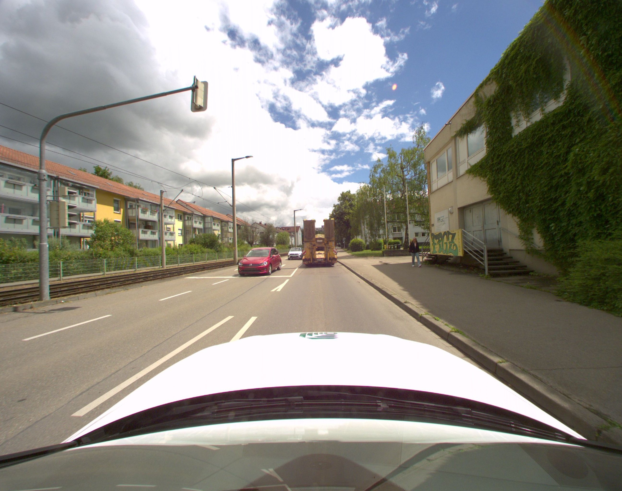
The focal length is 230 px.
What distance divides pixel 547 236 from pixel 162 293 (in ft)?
42.9

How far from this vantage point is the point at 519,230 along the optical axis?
862 centimetres

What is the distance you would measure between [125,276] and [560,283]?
843 inches

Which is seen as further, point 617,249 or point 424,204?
point 424,204

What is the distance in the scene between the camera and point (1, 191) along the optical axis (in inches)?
674

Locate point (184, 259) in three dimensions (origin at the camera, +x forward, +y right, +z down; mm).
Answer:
(27702, -15520, 1755)

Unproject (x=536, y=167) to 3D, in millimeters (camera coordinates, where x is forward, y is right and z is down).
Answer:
(7505, 7130, -2430)

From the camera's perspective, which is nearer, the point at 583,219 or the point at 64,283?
the point at 583,219

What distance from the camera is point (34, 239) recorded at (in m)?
20.4

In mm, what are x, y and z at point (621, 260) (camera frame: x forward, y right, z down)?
(4210, 5530, 287)

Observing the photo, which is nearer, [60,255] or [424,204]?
[60,255]

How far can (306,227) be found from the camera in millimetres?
16469

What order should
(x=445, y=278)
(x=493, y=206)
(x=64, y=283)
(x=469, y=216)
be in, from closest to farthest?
(x=445, y=278) < (x=493, y=206) < (x=469, y=216) < (x=64, y=283)

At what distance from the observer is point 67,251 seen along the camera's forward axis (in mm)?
18064

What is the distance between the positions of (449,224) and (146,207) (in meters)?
37.6

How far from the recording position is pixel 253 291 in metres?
8.45

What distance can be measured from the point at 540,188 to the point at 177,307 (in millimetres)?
11515

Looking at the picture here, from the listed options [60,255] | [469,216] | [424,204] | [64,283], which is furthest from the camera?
[424,204]

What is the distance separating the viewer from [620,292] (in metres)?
3.98

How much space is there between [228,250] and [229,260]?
493cm

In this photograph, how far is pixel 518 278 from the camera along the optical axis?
7.61 metres

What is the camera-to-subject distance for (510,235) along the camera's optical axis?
30.3 ft

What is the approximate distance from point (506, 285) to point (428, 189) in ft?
39.2
